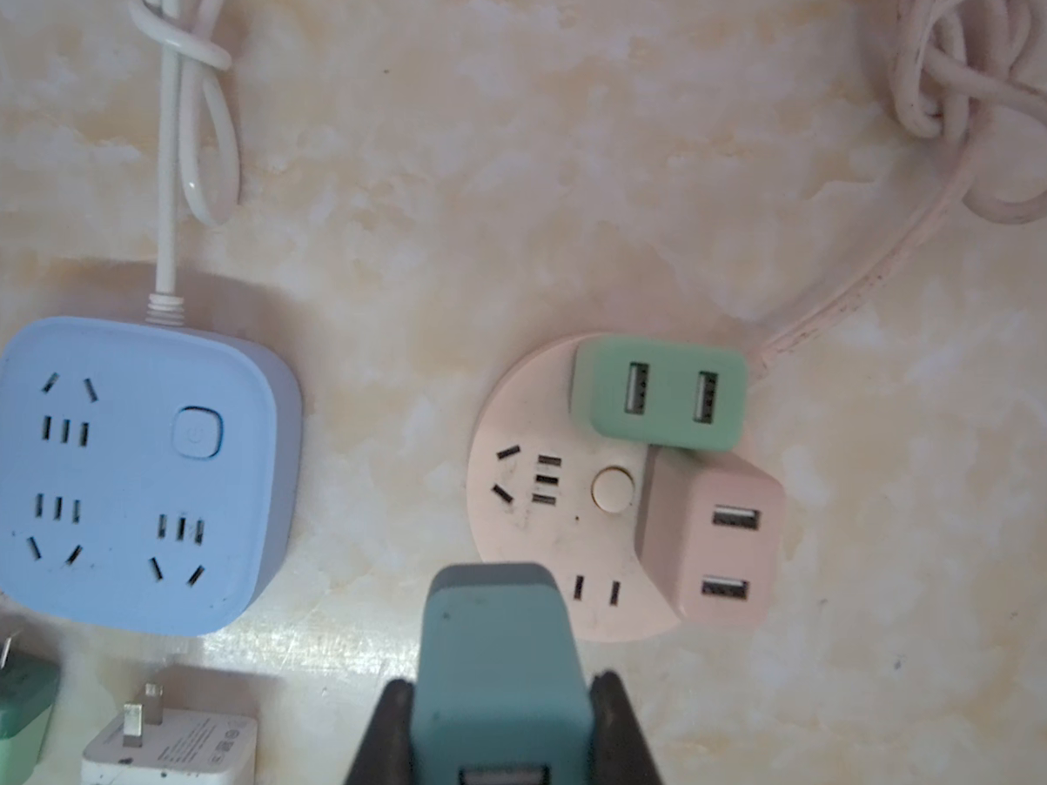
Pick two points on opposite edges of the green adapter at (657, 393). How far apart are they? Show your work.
True size ≈ 2.5 cm
Edge pixels: (651, 444), (665, 340)
Size in the image = √((665 − 651)² + (444 − 340)²) = 105 px
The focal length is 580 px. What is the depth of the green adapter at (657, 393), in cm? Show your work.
Distance from the camera = focal length × true size ÷ size in the image = 580 × 2.5 ÷ 105 = 13.8 cm
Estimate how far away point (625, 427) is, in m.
0.152
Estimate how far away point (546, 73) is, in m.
0.217
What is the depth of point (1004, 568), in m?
0.231
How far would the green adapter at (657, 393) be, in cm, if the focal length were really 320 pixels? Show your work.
Distance from the camera = focal length × true size ÷ size in the image = 320 × 2.5 ÷ 105 = 7.6 cm
